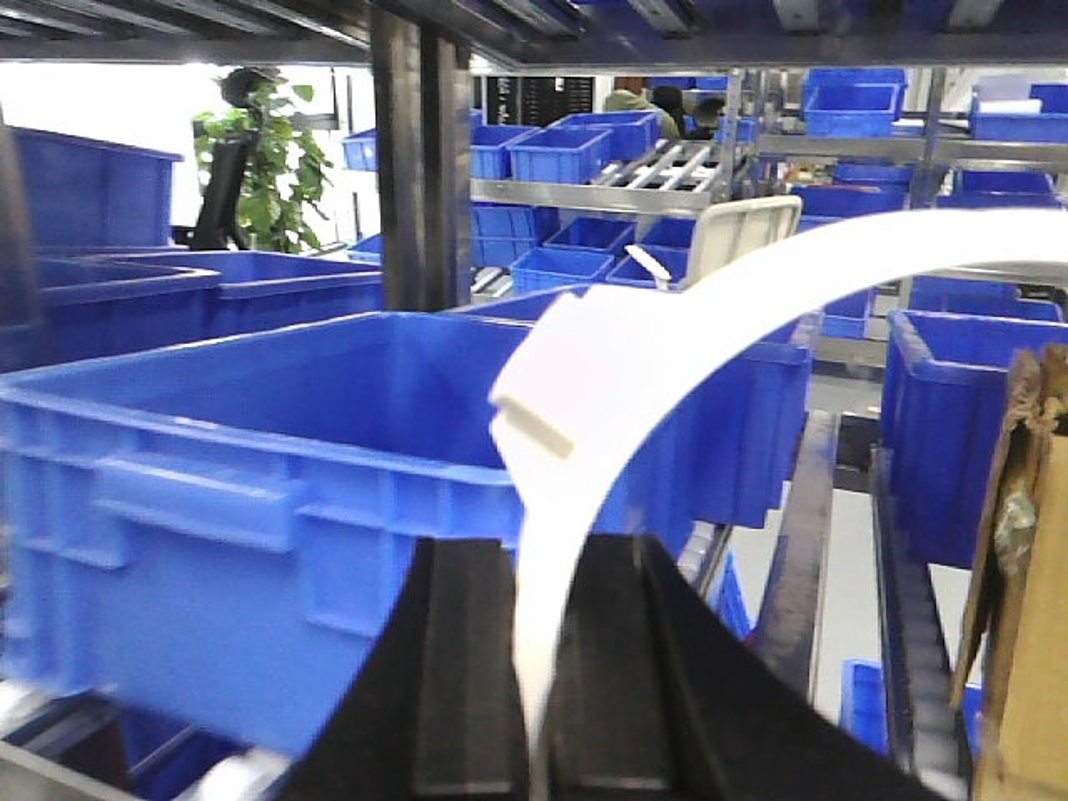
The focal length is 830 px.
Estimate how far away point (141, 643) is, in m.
0.416
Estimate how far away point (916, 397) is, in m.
0.667
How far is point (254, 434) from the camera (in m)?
0.360
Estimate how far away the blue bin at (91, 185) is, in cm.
109.1
